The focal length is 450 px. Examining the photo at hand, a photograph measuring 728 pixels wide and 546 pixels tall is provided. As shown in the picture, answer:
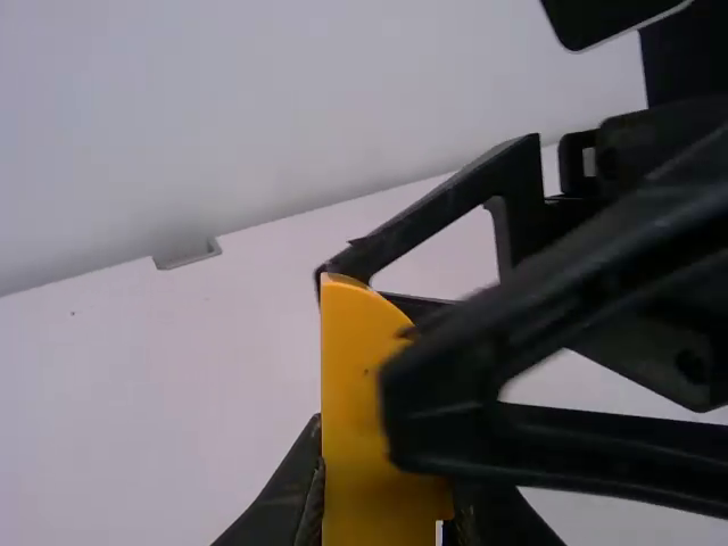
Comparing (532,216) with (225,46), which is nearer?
(532,216)

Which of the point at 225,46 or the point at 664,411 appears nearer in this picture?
the point at 664,411

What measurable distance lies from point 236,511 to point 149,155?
1.071 feet

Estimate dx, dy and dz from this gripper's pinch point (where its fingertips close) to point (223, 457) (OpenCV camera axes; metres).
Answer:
(-0.104, 0.090, 0.210)

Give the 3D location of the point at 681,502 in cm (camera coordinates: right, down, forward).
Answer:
(4.2, 3.1, 6.0)

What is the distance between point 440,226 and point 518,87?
61.3cm

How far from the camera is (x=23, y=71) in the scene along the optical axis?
0.335m

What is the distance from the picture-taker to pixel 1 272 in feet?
1.348

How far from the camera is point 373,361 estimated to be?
7.8 cm

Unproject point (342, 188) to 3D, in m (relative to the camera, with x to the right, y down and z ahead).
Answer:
(-0.040, -0.116, 0.577)

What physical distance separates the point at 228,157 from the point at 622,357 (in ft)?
1.447

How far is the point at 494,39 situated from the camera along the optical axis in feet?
1.857

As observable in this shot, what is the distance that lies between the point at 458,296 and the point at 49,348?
0.365m

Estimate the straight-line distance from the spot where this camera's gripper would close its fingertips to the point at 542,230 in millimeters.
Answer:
80

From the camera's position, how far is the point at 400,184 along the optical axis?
63.3 cm

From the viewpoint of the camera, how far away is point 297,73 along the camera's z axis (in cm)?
45.2

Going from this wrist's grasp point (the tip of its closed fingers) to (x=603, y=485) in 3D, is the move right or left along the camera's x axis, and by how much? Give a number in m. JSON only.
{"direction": "right", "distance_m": 0.031}

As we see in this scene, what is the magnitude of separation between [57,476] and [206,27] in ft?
1.197

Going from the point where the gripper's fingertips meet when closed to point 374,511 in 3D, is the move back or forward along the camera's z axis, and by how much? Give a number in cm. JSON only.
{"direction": "back", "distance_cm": 2.7}

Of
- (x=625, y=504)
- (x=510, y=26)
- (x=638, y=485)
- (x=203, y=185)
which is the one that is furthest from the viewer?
(x=510, y=26)

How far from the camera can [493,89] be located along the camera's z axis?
619mm

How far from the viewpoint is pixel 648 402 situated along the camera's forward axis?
36.8cm

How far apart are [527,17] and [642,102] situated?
1.340 feet

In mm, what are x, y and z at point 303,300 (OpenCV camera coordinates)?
(-67, 22, 425)

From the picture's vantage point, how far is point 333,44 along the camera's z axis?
0.455 metres

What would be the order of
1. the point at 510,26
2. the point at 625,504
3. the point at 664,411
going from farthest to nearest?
the point at 510,26, the point at 664,411, the point at 625,504

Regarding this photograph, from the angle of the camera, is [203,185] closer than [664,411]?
No
